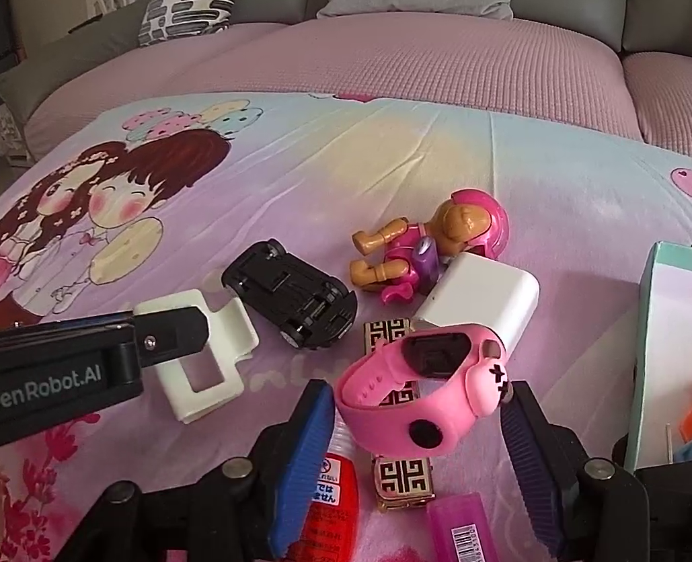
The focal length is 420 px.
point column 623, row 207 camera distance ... 218 mm
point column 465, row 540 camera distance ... 112 mm
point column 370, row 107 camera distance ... 362 mm
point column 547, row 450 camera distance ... 75 mm
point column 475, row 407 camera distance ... 95 mm
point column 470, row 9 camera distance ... 637 mm
